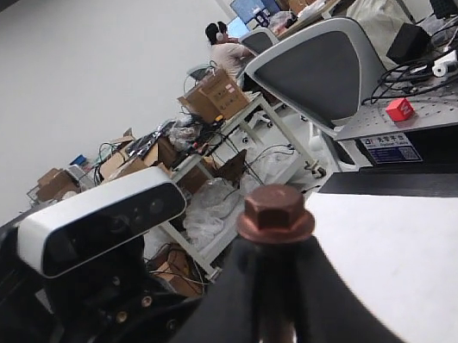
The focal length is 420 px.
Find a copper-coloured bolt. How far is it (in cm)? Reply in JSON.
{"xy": [274, 217], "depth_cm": 10.1}
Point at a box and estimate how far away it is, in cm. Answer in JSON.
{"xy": [215, 96], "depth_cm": 235.6}
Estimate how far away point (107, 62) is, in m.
3.533
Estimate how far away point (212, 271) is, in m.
2.365
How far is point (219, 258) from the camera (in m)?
2.492
